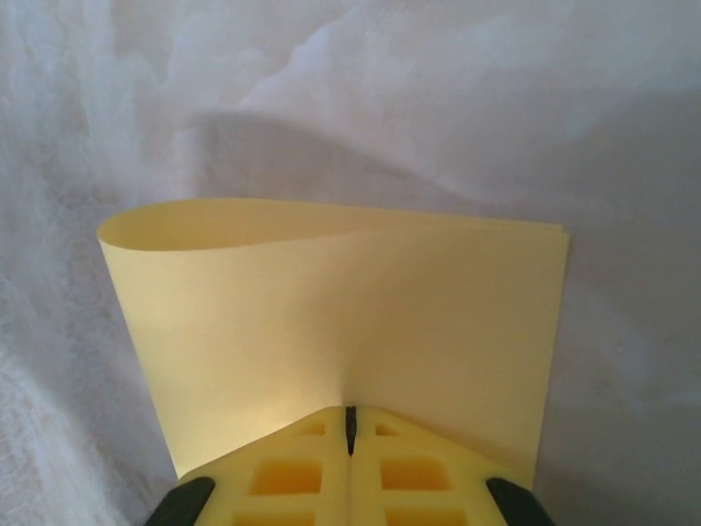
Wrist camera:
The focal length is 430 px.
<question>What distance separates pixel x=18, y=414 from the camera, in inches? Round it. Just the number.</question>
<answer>11</answer>
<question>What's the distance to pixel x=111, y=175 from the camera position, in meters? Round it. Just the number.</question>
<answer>0.14</answer>
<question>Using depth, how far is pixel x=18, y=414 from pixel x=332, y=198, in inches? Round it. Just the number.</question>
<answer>12</answer>
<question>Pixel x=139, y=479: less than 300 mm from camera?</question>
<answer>Yes</answer>
